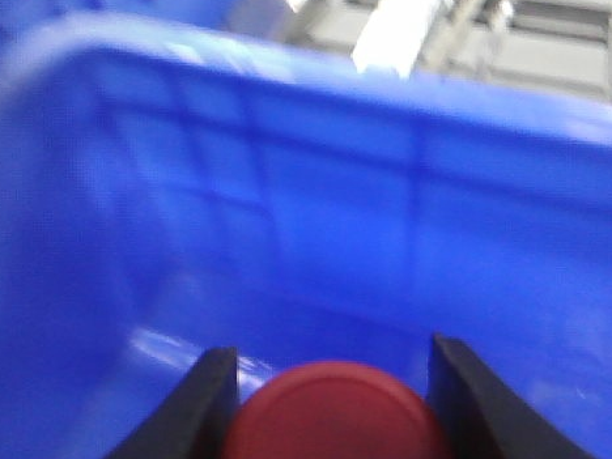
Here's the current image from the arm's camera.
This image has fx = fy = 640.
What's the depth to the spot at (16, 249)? 239 mm
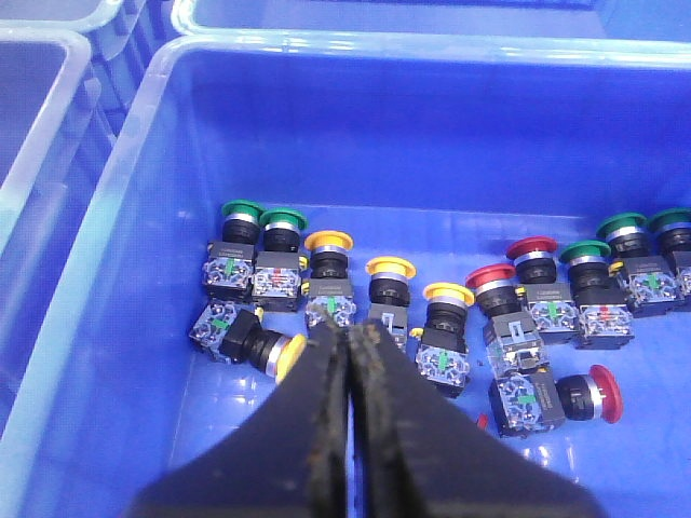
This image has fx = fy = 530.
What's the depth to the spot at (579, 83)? 345 mm
